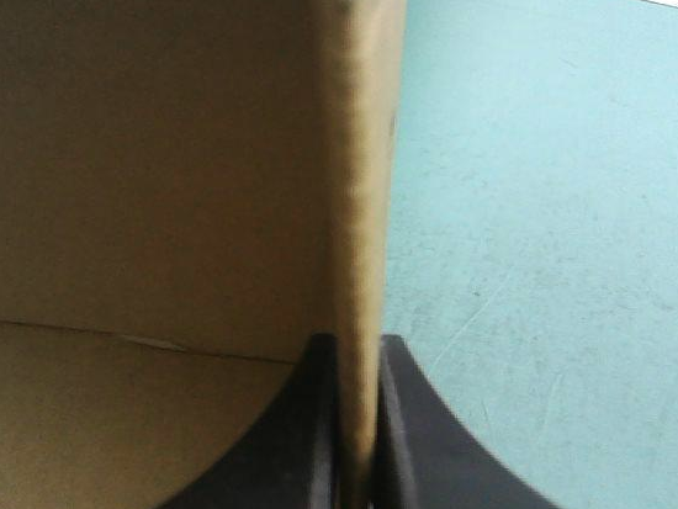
### From this vantage point, how far off is point (311,369) (centimetres)? Return JSON.
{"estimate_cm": 10.3}

### From this vantage point, how far off is point (672,356) (centimetres)? Return JSON.
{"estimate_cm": 26.9}

### From this vantage point, how far off is point (366,406) (centimetres)? Return JSON.
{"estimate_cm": 8.9}

### From this vantage point, how far off is point (554,51) (centimetres)? Return JSON.
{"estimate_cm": 40.6}

### From this vantage point, how far off is point (287,473) (centimetres)? Return JSON.
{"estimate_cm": 7.4}

